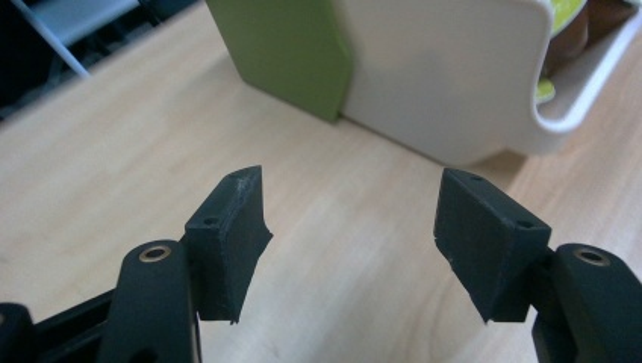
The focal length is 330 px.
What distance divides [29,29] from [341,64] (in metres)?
1.921

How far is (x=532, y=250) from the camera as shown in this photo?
0.072m

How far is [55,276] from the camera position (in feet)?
0.743

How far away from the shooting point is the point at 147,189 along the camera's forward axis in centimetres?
25.9

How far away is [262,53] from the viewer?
0.253 meters

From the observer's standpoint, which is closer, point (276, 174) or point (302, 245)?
point (302, 245)

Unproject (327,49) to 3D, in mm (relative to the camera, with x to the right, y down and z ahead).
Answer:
(4, -80, 196)

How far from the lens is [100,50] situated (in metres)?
1.772

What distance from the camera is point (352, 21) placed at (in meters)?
0.175

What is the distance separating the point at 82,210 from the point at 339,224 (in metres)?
0.209

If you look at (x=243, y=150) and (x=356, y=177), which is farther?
(x=243, y=150)

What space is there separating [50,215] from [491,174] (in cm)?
33.2

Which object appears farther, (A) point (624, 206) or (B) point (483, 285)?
(A) point (624, 206)

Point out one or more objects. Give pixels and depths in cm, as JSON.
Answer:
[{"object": "green lid", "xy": [288, 52], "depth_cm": 22.8}]

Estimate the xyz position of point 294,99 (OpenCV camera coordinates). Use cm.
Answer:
(-2.2, -6.8, 27.0)

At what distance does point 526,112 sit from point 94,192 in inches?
12.10

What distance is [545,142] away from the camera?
0.151 meters

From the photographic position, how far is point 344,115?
0.252m
